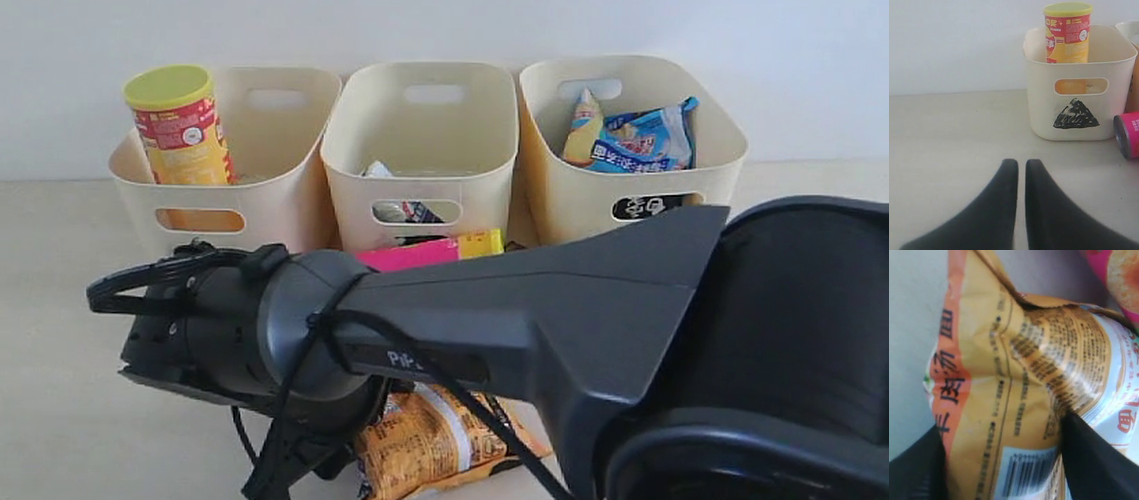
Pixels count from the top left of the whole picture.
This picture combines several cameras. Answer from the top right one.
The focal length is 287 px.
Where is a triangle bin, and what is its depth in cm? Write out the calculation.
Position in the image: (1079, 72)
Edges: (1027, 85), (1129, 81)
Size in pixels = sqrt((1129 - 1027)^2 + (85 - 81)^2) = 102 px
Real size ≈ 15.7 cm
Depth = focal length * real size / size in pixels = 287 * 15.7 / 102 = 44.2 cm
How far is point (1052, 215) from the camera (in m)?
0.07
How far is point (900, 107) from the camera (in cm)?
64.0
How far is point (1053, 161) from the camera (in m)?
0.45
